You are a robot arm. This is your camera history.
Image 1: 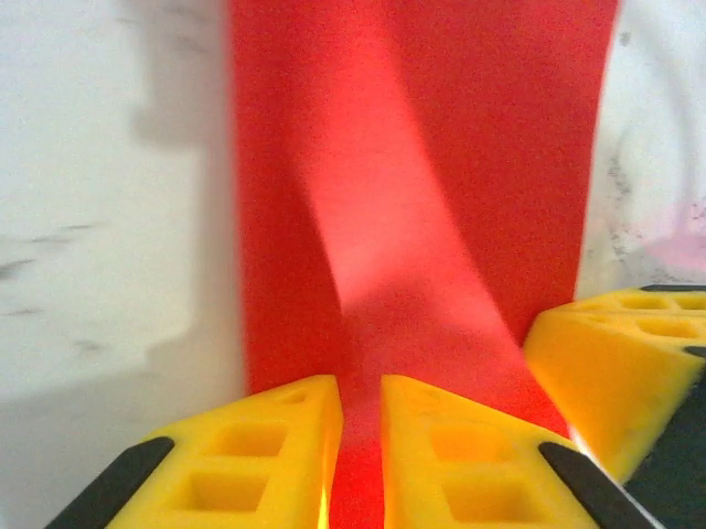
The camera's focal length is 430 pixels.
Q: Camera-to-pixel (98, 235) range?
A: 6.4 centimeters.
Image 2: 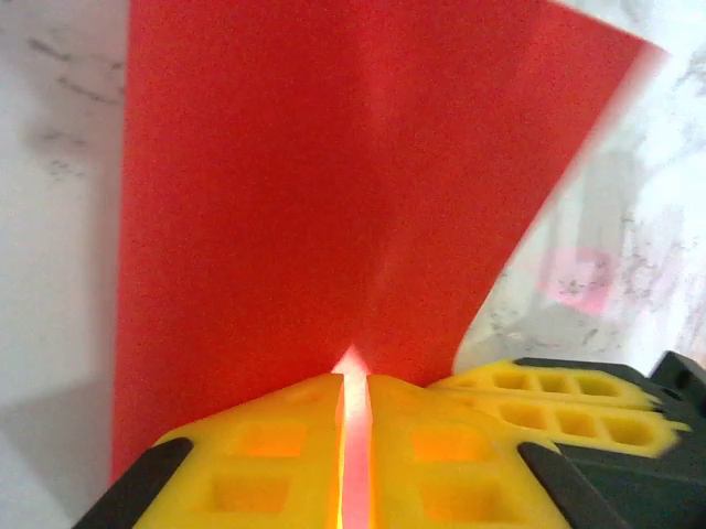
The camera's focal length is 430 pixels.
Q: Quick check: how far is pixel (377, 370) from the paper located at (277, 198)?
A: 5.6 centimeters.
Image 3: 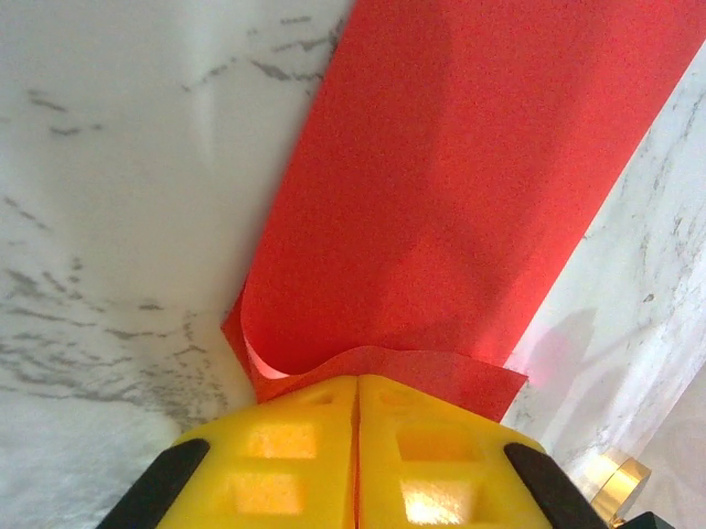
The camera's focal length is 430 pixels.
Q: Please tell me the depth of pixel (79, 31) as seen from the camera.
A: 4.0 centimeters.
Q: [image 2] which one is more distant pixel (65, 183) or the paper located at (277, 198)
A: The paper located at (277, 198).
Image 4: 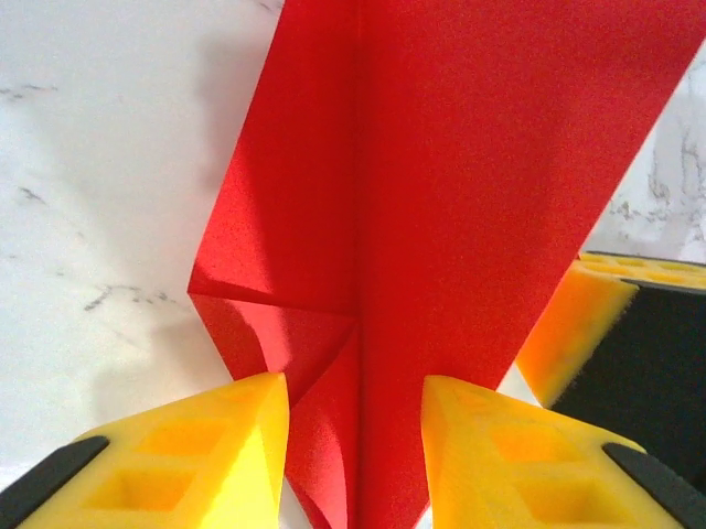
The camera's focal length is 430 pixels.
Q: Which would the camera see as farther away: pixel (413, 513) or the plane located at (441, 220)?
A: Pixel (413, 513).
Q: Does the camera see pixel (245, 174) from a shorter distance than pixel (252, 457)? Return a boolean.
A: False
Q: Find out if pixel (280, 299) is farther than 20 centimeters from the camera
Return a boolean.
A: False
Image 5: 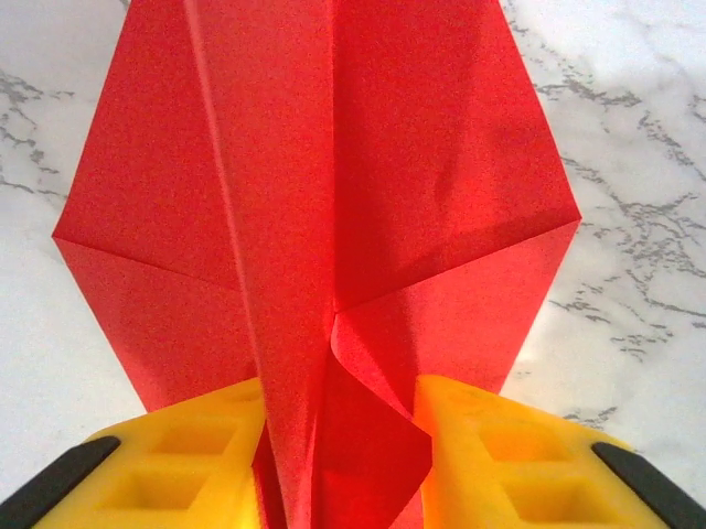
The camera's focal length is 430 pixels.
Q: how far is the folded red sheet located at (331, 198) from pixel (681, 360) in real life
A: 8.2 centimeters.
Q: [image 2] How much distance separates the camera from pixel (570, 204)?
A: 16.1 centimeters.
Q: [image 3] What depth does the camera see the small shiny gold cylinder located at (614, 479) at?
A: 44.1 centimeters.
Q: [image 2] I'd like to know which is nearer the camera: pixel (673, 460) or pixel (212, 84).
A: Pixel (212, 84).
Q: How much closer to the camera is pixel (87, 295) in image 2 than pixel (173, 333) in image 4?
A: 2.8 centimeters.
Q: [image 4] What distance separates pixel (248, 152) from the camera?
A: 9.3 centimeters.
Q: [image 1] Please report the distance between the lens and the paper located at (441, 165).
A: 9.2 centimeters.
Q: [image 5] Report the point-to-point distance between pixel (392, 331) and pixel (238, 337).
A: 3.3 centimeters.
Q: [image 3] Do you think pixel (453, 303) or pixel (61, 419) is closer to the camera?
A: Pixel (61, 419).
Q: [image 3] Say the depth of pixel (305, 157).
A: 6.0 centimeters.
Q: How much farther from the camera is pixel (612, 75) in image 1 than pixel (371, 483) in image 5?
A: 2.2 centimeters.
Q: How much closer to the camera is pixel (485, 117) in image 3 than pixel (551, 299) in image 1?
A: 4.4 centimeters.
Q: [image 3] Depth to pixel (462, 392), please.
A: 11.8 centimeters.
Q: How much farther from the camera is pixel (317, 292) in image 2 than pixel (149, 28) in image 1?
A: 3.5 centimeters.
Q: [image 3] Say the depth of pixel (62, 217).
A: 4.6 centimeters.
